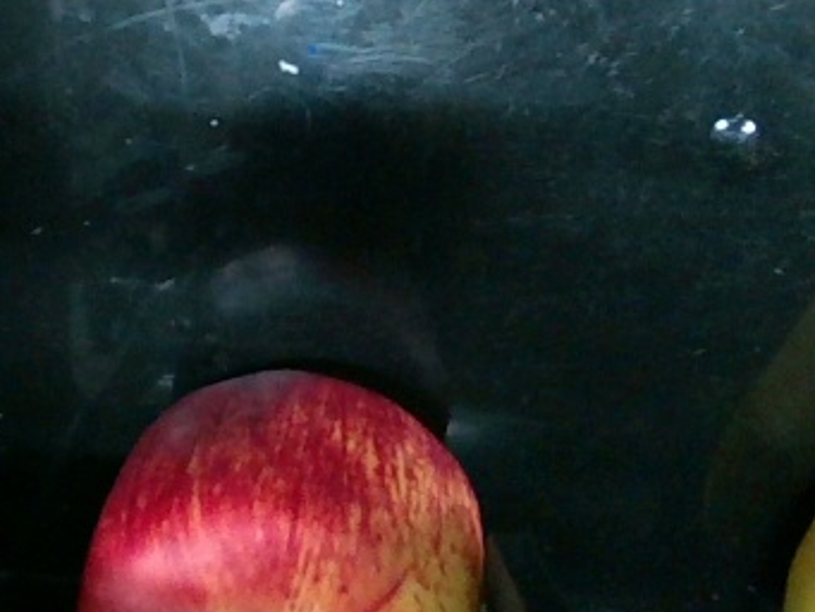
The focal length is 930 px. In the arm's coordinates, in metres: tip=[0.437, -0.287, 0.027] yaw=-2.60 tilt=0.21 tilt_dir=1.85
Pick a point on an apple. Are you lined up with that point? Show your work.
Apple: pixel (280, 579)
Spot straight below the gripper: (219, 559)
Offset right in the picture ≈ 0.013 m
Offset up in the picture ≈ 0.017 m (as if seen from straight overhead; perspective puts the point's pixel below the landing spot)
Picture right, in the arm's axes = (cos(yaw), sin(yaw)) = (cos(-2.60), sin(-2.60)) = (-0.857, -0.516)
Picture up, in the arm's axes = (-sin(yaw), cos(yaw)) = (0.516, -0.857)
Move = offset right · picture right + offset up · picture up = 0.013 · (-0.857, -0.516) + 0.017 · (0.516, -0.857) = (-0.002, -0.021) m
New position = tip + move = (0.437, -0.287) + (-0.002, -0.021) = (0.435, -0.308) m
Distance to move = √((-0.002)² + (-0.021)²) = 0.021 m
Lined up (within 0.02 m)? 0.021 ≥ 0.02, so no
